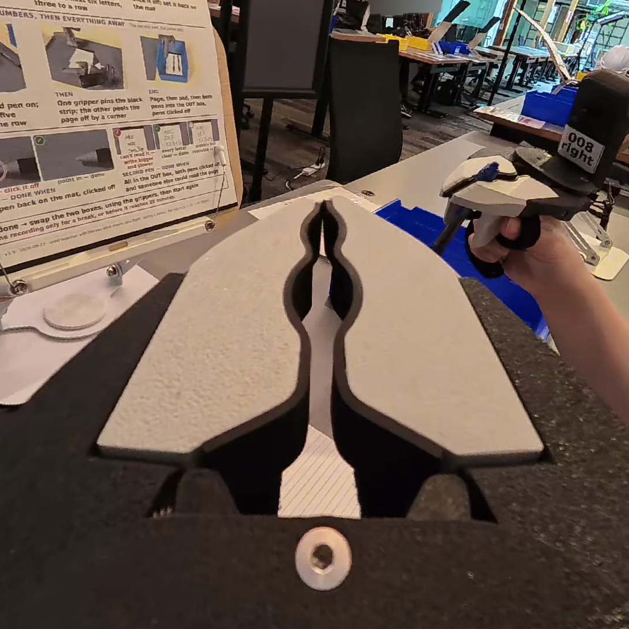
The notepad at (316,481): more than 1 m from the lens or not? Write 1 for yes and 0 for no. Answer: 0
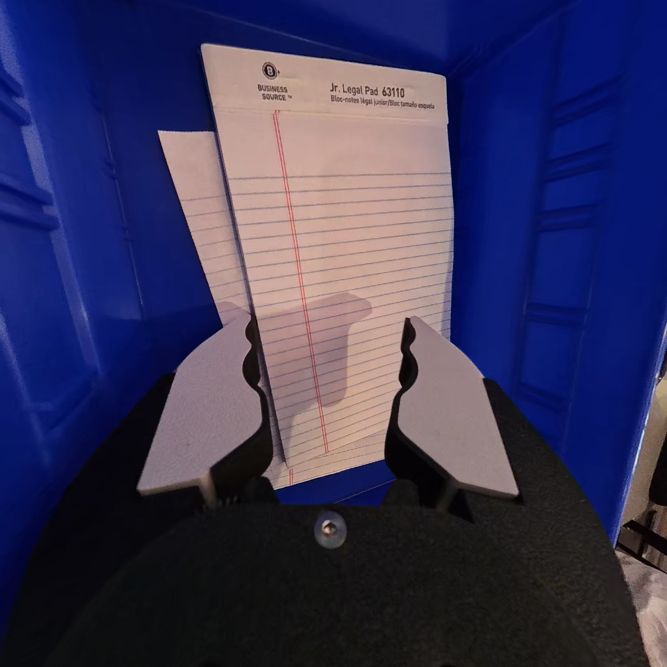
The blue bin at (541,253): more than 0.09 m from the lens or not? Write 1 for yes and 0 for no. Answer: 1
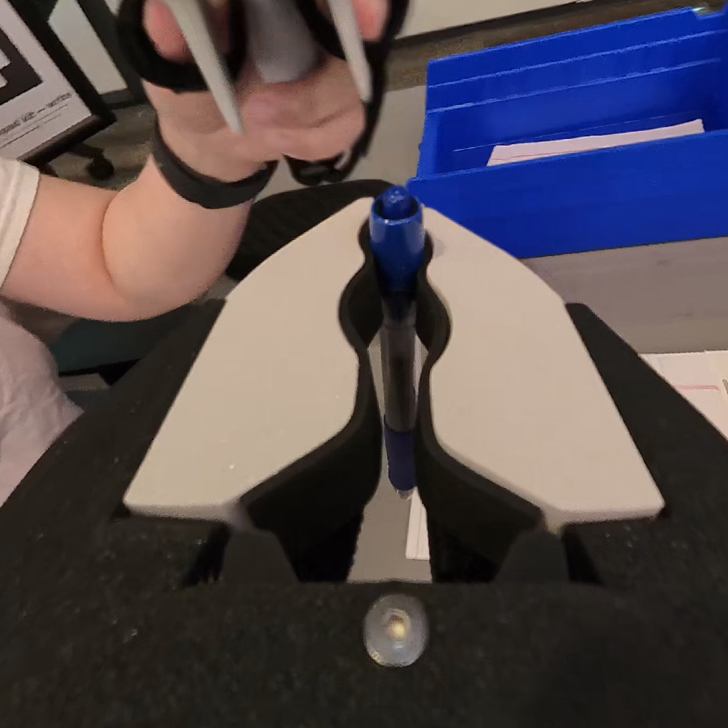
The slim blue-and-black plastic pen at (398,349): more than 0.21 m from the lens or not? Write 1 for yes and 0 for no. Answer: 0
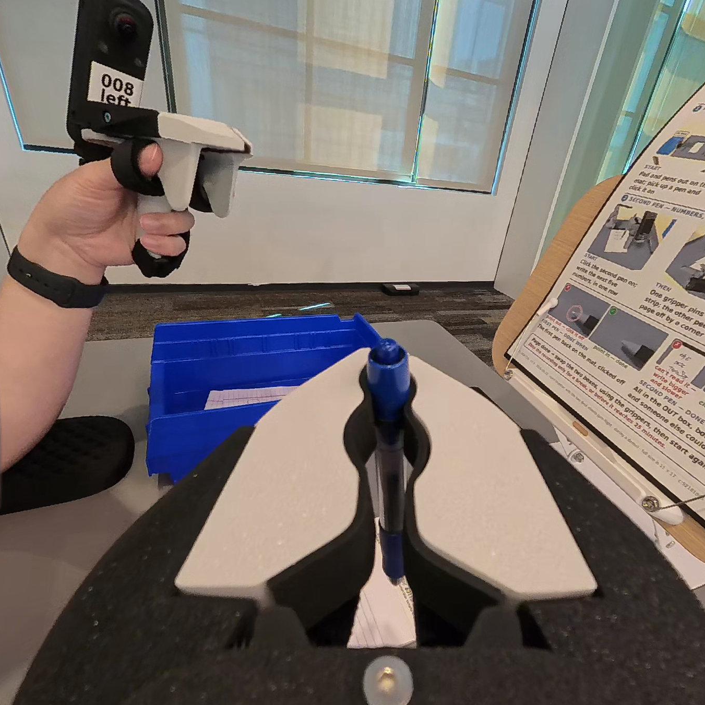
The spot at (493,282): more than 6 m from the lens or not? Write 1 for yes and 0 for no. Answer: 0
